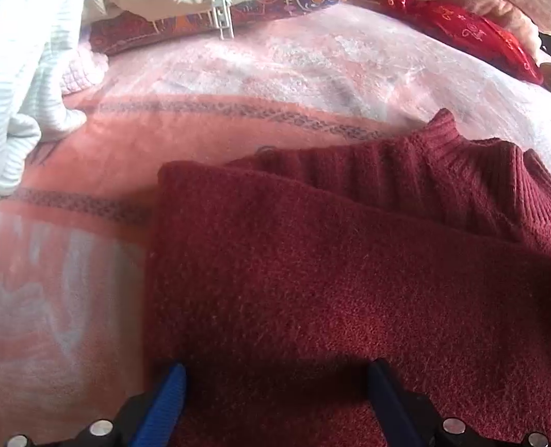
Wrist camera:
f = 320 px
> So how far away from us is the pink patterned blanket at (18, 301) in this picture? (Unit: m) Reply in plain English.
The depth is 0.14 m.
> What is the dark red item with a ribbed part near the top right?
It looks like a folded knit garment, such as a sweater.
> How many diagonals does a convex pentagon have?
A convex pentagon has five diagonals.
> Distance between the point at (170, 159) and the pink patterned blanket at (18, 301) please
(Unit: m) Reply in plain English.
0.13 m
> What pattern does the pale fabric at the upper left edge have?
It has thin stripes.
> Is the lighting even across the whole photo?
No, the area near the top is brighter, while the lower part is darker.
